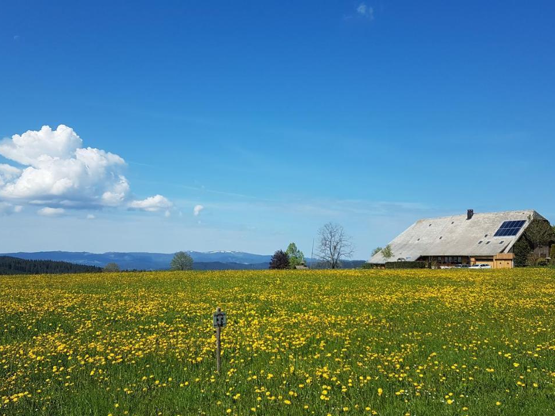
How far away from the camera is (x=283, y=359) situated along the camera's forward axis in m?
11.9

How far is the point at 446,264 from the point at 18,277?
6652 centimetres

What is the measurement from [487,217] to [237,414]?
270ft

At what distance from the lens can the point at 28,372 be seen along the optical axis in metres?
10.9

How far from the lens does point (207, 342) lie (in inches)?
531

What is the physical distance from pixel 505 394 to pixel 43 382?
10.4m

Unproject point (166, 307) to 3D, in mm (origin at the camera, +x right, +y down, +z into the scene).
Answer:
(-5256, 4711, 20341)

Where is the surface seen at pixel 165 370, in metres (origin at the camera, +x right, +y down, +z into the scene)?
(-2.86, 4.15, 11.00)

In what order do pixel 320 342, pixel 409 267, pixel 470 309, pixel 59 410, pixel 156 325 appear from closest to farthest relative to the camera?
pixel 59 410 < pixel 320 342 < pixel 156 325 < pixel 470 309 < pixel 409 267

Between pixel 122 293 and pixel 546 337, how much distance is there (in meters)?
21.5

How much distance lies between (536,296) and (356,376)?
771 inches

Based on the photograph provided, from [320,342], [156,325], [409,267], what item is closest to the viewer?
[320,342]

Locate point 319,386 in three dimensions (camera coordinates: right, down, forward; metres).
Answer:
(0.94, 4.00, 9.72)

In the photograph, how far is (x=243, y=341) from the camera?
13.6 metres

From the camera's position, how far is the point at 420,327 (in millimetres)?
15901

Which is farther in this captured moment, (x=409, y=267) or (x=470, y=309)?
(x=409, y=267)

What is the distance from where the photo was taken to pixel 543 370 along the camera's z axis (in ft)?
35.8

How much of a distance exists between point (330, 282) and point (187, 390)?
24099 millimetres

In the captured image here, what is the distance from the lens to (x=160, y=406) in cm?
865

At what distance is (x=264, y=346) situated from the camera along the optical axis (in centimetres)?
1312

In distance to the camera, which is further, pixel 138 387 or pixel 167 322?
pixel 167 322

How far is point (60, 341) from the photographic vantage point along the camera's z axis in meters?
13.9

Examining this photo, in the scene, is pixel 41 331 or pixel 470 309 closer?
pixel 41 331
